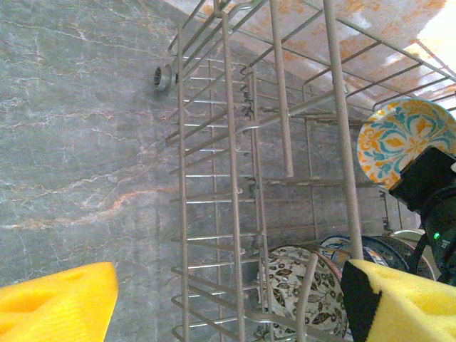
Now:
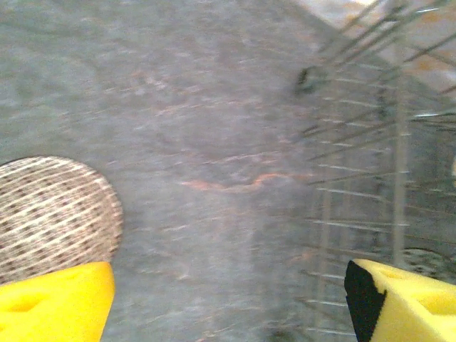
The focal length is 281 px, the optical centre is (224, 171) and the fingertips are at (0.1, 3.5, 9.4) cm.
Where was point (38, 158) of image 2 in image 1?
out of view
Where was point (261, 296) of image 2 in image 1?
[138, 333]
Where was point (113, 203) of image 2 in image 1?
out of view
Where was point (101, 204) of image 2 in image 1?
out of view
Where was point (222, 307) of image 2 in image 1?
out of view
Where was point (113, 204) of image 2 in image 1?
out of view
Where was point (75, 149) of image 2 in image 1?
out of view
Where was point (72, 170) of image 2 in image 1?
out of view
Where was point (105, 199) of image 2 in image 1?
out of view
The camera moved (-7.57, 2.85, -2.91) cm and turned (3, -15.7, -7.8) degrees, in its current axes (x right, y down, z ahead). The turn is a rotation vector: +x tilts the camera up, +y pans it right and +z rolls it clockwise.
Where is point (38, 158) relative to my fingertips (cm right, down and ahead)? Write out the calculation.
Same point in image 1: out of view, so can't triangulate
Depth ~ 23.2 cm
Right of the camera = (x - centre x) * depth / focal length = (38 - 224) * 23.2 / 281 = -15.4 cm
Down from the camera = (y - centre y) * depth / focal length = (158 - 171) * 23.2 / 281 = -1.1 cm
From the fingertips = (right, down, depth) - fingertips = (-15.4, -1.1, 23.2) - (0.1, 3.5, 9.4) = (-15.5, -4.6, 13.8) cm
Between the fingers? no
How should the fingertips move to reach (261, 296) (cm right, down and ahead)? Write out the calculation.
Same point in image 1: (138, 333)
Lens distortion: small
Without the rotation = (138, 333) rotated by (-3, 15.7, 7.8) degrees = (195, 336)
Disparity in x = 195 - 261 = -66 px
Pixels from centre = 195 - 224 = -29 px
Depth = (focal length * move right - pixels from centre * move ahead) / disparity = (281 * (-7.57) - (-29) * (-2.91)) / (-66) = (-2127.17 - 84.39) / (-66) = -2211.56 / (-66) = 33.5 cm
Right of the camera = (x - centre x) * depth / focal length = (261 - 224) * 33.5 / 281 = 4.4 cm
Down from the camera = (y - centre y) * depth / focal length = (296 - 171) * 33.5 / 281 = 14.9 cm
From the fingertips = (right, down, depth) - fingertips = (4.4, 14.9, 33.5) - (0.1, 3.5, 9.4) = (4.3, 11.4, 24.1) cm
Between the fingers? no
